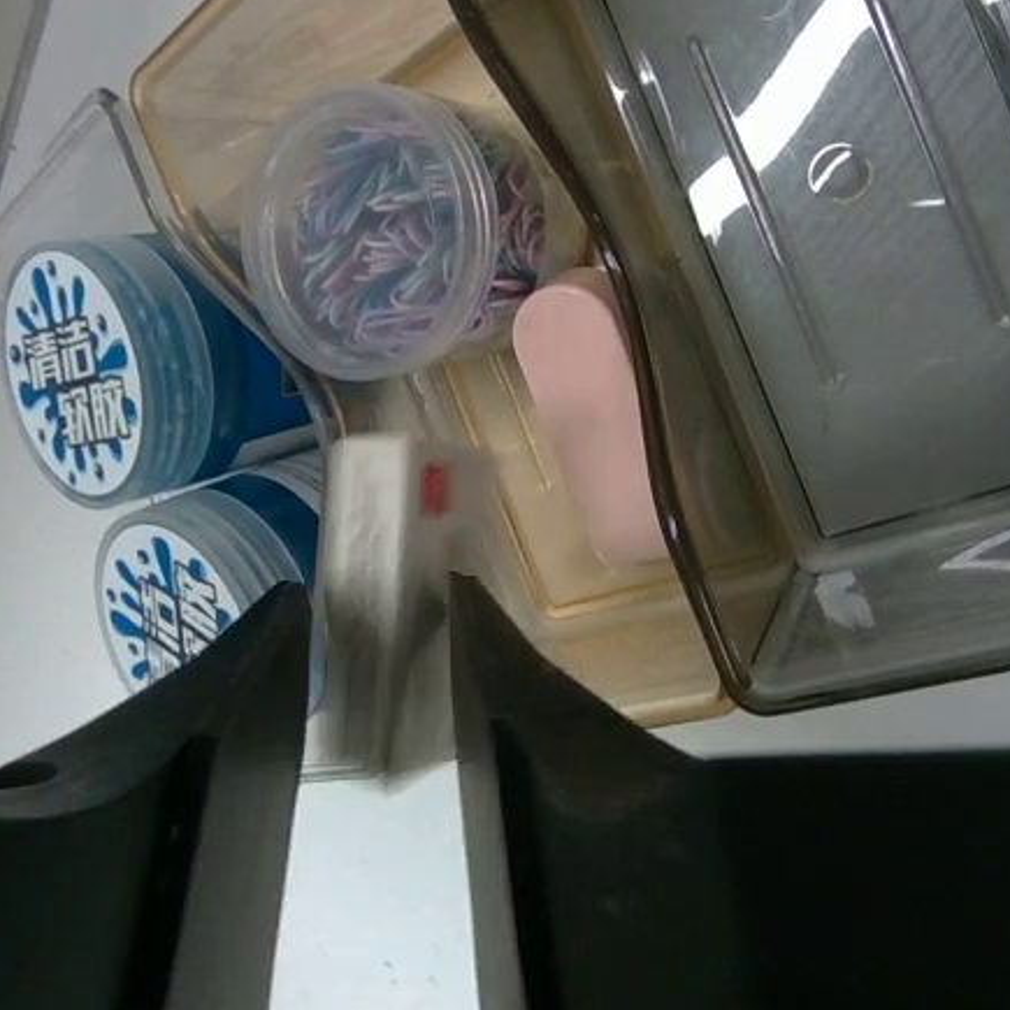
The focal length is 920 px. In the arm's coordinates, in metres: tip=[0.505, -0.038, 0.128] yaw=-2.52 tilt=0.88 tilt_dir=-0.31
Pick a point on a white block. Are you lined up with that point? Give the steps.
White block: at (379, 556)
Spot straight below the gripper: (378, 598)
Offset right in the image ≈ 0.006 m
Offset up in the image ≈ 0.010 m
Image right, in the arm's axes = (cos(yaw), sin(yaw)) = (cos(-2.52), sin(-2.52)) = (-0.813, -0.582)
Image up, in the arm's axes = (-sin(yaw), cos(yaw)) = (0.582, -0.813)
Move = offset right × image right + offset up × image up = 0.006 × (-0.813, -0.582) + 0.010 × (0.582, -0.813) = (0.001, -0.012) m
Goal = tip + move = (0.505, -0.038) + (0.001, -0.012) = (0.506, -0.050) m
Length of the move = √(0.001² + (-0.012)²) = 0.012 m
Lined up (within 0.02 m)? 0.012 < 0.02, so yes
